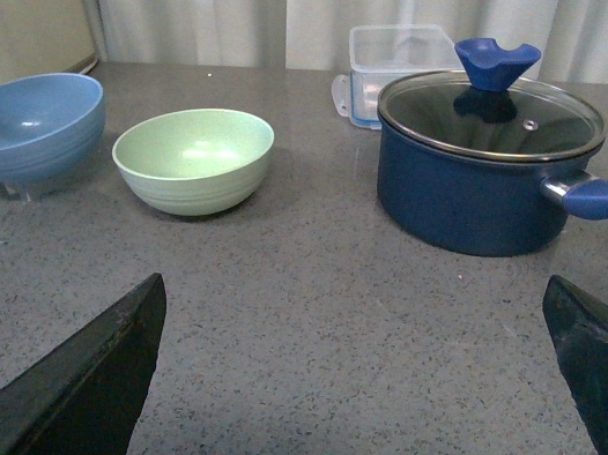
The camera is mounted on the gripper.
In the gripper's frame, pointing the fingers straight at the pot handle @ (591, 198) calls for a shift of 0.162 m right and 0.076 m down.
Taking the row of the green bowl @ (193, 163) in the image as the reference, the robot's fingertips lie below it.
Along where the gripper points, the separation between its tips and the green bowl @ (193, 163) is 0.316 m.
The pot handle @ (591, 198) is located 0.239 m from the end effector's fingertips.
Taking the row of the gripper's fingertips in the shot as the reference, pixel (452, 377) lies below it.
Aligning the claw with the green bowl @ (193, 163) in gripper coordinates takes 0.119 m left and 0.135 m down.
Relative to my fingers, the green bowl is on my left.
